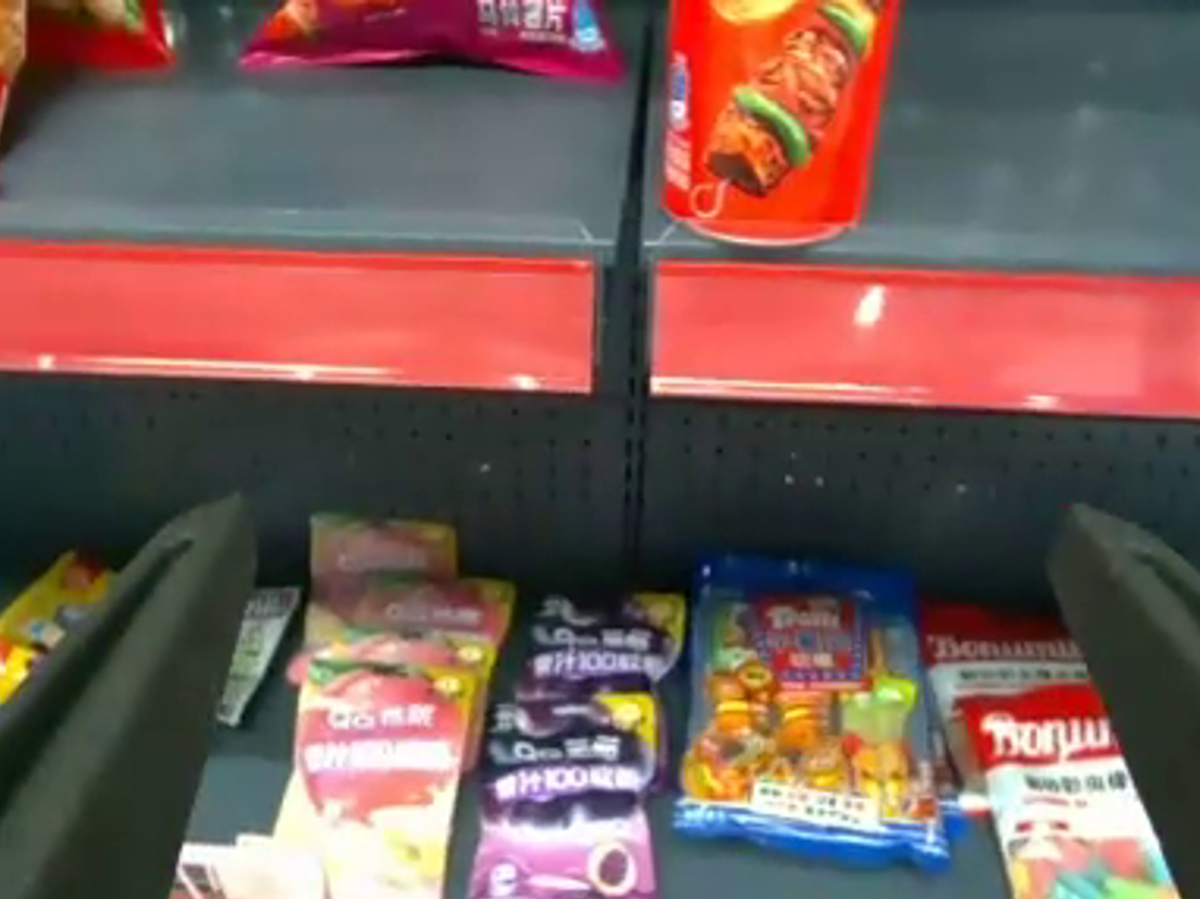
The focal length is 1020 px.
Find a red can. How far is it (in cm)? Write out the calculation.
Pixel: (777, 61)
Opposite edges: (669, 118), (873, 123)
Size in the image = sqrt((873 - 669)^2 + (123 - 118)^2) = 204 px
True size ≈ 6.0 cm
Depth = focal length * true size / size in the image = 1020 * 6.0 / 204 = 30.0 cm
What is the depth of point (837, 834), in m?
0.596
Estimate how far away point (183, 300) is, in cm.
31.3
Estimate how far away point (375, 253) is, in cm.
30.4
